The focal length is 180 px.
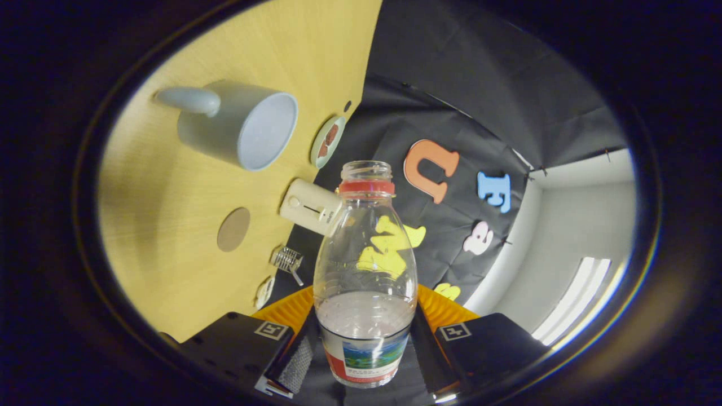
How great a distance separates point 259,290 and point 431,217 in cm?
90.2

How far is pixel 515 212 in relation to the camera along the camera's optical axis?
112.1cm

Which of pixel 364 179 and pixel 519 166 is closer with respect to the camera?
pixel 364 179

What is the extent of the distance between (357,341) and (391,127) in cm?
92.7

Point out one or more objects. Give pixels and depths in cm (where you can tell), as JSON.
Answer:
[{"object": "pale smooth cup", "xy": [239, 124], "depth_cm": 7.7}, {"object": "bottle", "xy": [365, 270], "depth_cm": 8.4}, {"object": "yellow wood-grain table", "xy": [169, 225]}, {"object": "flat round brown coaster", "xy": [234, 229], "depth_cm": 27.1}]

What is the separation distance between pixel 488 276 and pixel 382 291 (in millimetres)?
1662

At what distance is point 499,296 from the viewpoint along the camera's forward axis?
1.376 meters

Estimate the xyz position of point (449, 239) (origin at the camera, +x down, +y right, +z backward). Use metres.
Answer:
(0.201, 0.493, -1.012)

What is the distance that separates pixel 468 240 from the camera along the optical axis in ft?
3.441

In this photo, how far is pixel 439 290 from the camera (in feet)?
3.551

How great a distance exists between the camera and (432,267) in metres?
1.024

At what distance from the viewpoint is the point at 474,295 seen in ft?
4.053

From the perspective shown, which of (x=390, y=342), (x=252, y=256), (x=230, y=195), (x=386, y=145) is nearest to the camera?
(x=390, y=342)

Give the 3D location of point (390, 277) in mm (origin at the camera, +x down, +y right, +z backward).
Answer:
(38, 12, -85)

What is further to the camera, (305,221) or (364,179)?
(305,221)

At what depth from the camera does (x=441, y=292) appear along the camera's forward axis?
1094 millimetres

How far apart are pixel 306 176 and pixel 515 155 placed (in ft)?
4.498

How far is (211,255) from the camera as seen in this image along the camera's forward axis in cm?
21.5
